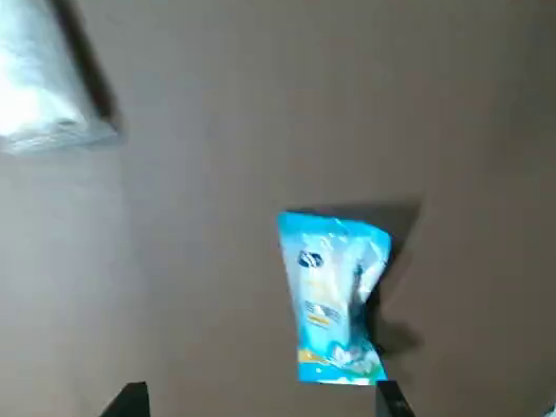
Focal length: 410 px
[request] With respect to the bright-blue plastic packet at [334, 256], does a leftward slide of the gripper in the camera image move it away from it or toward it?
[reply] away from it
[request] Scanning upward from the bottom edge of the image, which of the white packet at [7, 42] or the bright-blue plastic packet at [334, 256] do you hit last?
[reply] the white packet
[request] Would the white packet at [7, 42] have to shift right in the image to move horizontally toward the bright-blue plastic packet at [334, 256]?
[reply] yes
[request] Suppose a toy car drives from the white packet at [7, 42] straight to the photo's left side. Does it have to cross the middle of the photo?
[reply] no
